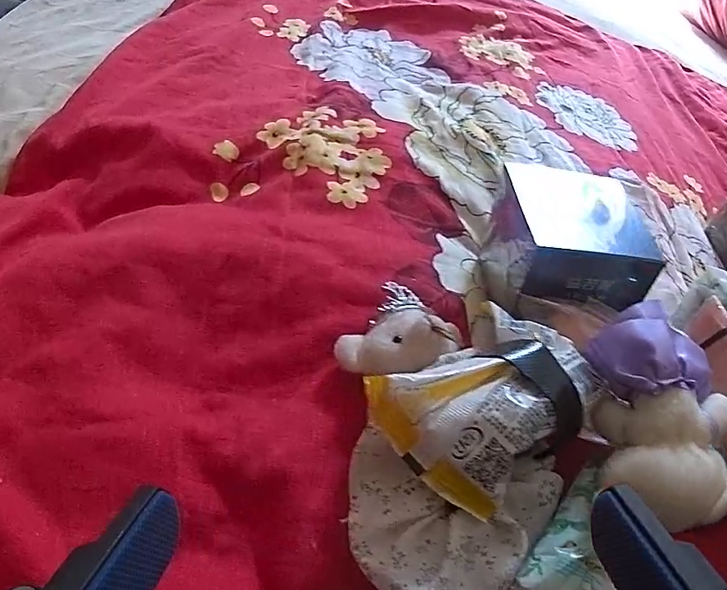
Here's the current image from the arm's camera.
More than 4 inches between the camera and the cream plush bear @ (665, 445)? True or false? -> True
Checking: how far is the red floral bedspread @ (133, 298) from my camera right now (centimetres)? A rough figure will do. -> Roughly 23 centimetres
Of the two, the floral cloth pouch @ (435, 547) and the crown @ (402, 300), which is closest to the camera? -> The floral cloth pouch
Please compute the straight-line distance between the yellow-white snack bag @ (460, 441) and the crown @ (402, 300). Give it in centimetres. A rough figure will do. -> Roughly 9 centimetres
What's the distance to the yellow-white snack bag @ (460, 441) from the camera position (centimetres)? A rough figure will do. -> Roughly 16 centimetres
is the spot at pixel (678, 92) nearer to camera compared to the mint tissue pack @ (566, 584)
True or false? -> False
